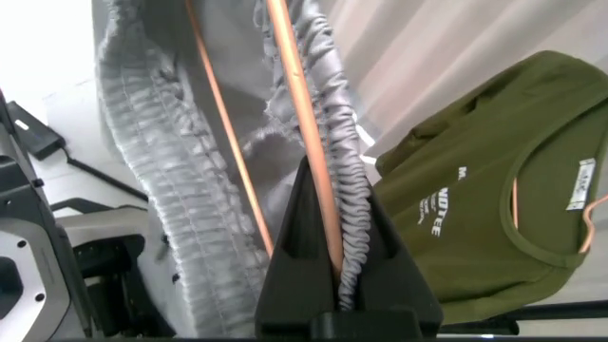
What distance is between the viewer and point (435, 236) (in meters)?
0.495

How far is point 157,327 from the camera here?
2.495ft

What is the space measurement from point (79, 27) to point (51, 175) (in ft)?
2.255

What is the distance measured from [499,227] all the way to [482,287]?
7.9 centimetres

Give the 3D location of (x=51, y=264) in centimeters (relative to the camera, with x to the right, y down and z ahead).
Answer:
(-27.2, 10.4, 32.5)

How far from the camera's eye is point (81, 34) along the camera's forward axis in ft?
4.170

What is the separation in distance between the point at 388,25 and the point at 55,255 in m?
1.385

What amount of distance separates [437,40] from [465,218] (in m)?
0.971

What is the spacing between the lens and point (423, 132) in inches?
28.08

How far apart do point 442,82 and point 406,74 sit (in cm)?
17.7

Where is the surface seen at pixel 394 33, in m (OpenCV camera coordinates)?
(0.397, -0.586, 1.332)

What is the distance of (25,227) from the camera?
1.084ft

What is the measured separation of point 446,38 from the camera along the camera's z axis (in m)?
1.150

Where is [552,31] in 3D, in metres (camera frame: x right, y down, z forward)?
(0.733, -0.402, 0.896)

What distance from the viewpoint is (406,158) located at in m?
0.775

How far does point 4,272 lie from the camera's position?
30.5 centimetres

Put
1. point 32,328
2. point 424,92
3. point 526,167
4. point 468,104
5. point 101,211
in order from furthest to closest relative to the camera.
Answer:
point 424,92, point 101,211, point 468,104, point 526,167, point 32,328

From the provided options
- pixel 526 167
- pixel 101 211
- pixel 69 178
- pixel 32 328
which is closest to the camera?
pixel 32 328

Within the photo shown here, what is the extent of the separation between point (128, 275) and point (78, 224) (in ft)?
0.595

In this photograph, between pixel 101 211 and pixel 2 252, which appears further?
pixel 101 211

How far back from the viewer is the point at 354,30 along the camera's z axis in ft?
4.876

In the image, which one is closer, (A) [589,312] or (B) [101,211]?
(A) [589,312]

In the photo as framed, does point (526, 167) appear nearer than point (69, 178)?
Yes
